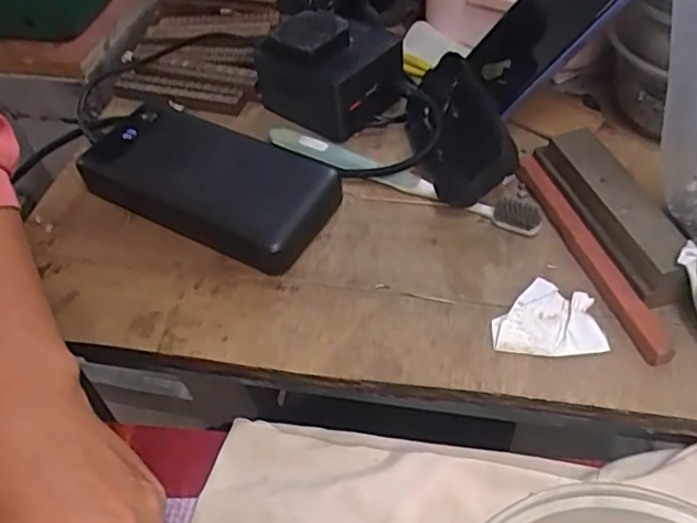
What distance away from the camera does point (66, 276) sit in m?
0.364

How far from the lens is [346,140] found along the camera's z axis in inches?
16.73

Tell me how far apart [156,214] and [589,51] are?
308 millimetres

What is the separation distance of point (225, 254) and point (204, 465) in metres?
0.116

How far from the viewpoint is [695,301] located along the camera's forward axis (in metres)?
0.307

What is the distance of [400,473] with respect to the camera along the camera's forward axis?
0.298 m

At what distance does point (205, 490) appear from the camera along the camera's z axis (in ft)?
0.999

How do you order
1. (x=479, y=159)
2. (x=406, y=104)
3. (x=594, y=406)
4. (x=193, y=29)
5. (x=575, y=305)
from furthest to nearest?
1. (x=193, y=29)
2. (x=406, y=104)
3. (x=479, y=159)
4. (x=575, y=305)
5. (x=594, y=406)

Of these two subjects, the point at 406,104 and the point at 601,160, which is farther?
the point at 406,104

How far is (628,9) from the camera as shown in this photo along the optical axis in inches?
13.95

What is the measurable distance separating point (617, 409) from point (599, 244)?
0.296 feet

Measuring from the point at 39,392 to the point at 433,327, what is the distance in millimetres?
186

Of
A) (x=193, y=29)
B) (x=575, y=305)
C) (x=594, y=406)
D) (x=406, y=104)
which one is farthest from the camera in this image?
(x=193, y=29)

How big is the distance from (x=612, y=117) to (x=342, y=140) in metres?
0.180

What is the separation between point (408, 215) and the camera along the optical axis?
380mm

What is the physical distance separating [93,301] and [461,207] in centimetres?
21.6

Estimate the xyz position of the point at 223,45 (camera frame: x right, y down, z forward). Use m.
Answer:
(-0.097, -0.167, 0.492)

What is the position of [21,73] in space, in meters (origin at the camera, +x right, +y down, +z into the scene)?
(-0.305, -0.175, 0.592)

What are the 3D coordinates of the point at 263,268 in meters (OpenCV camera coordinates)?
(-0.048, 0.004, 0.358)

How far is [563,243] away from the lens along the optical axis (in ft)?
1.170

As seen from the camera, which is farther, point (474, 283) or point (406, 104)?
point (406, 104)

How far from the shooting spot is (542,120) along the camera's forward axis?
1.399ft

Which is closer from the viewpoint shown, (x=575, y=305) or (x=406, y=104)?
(x=575, y=305)
